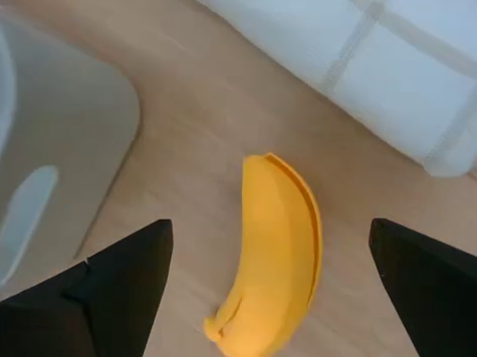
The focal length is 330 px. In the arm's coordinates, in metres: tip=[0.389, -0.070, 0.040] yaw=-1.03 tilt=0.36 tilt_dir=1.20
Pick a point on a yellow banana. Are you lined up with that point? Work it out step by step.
Yellow banana: pixel (272, 262)
Spot straight below the gripper: (283, 221)
Error right in the image ≈ -0.004 m
Error up in the image ≈ -0.018 m
Image right, in the arm's axes = (cos(yaw), sin(yaw)) = (cos(-1.03), sin(-1.03)) = (0.515, -0.857)
Image up, in the arm's axes = (-sin(yaw), cos(yaw)) = (0.857, 0.515)
Move = error right * image right + error up * image up = -0.004 * (0.515, -0.857) + (-0.018) * (0.857, 0.515) = (-0.017, -0.006) m
Target = tip + move = (0.389, -0.070) + (-0.017, -0.006) = (0.372, -0.076) m
Length of the move = sqrt((-0.017)^2 + (-0.006)^2) = 0.018 m
Lined up (within 0.02 m)? 0.018 < 0.02, so yes
